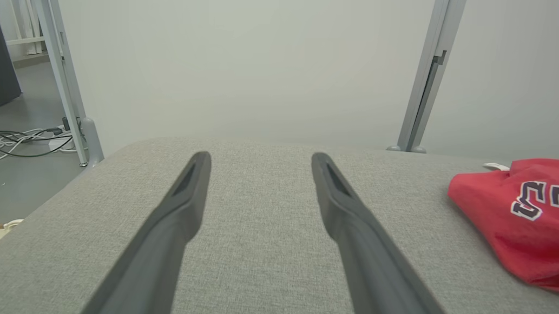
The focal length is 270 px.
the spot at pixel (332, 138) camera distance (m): 0.764
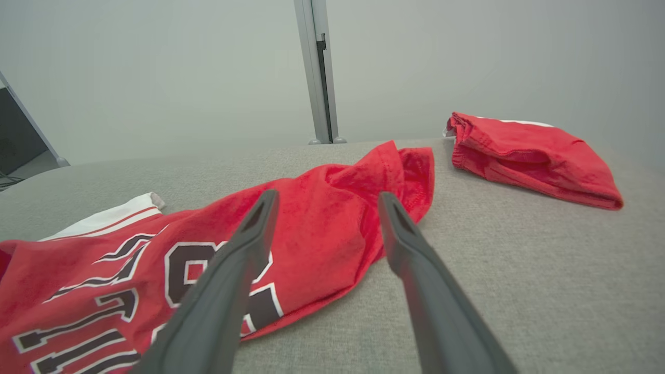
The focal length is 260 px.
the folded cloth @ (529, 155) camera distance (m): 0.239
